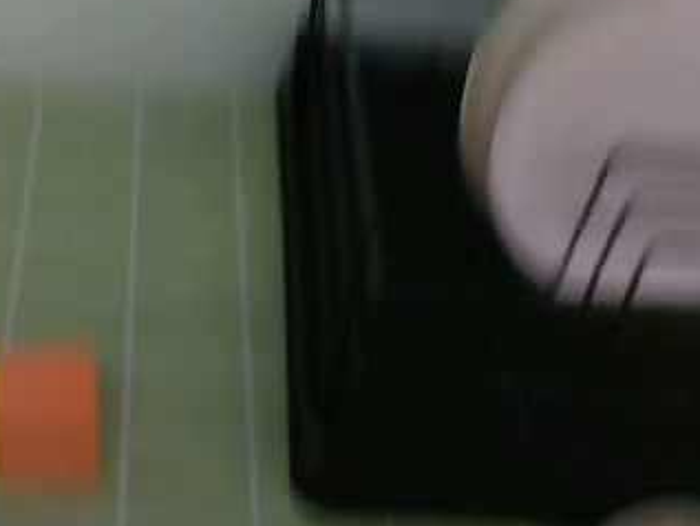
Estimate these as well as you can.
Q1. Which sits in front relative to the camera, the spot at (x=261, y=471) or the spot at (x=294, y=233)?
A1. the spot at (x=261, y=471)

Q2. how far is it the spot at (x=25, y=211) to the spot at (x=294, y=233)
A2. 0.128 m

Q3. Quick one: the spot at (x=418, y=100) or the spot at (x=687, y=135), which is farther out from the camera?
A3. the spot at (x=418, y=100)

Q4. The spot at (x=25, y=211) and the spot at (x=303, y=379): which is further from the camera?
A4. the spot at (x=25, y=211)

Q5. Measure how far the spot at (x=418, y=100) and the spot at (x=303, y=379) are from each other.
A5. 0.220 m

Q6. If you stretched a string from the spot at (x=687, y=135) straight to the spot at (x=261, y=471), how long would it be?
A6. 0.219 m

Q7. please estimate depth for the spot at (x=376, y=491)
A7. 0.488 m

